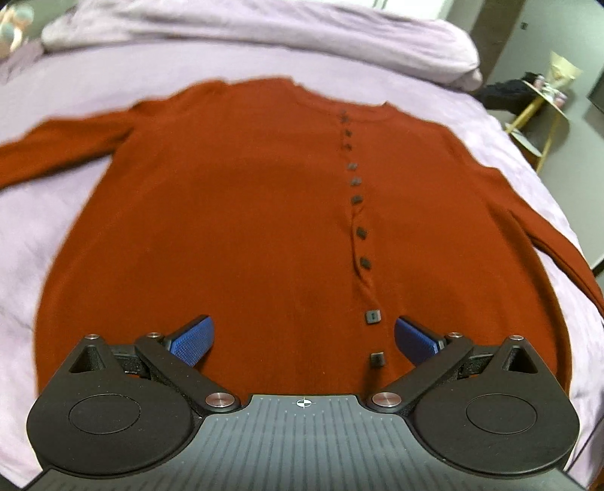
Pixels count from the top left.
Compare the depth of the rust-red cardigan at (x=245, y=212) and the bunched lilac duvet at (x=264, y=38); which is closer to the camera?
rust-red cardigan

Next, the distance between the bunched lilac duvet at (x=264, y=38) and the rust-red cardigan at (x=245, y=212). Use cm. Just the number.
59.6

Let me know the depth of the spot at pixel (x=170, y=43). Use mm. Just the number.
502

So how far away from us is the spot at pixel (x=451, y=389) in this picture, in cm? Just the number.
6.0

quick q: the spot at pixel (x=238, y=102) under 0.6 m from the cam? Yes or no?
Yes.

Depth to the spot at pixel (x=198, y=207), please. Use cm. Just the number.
21.4

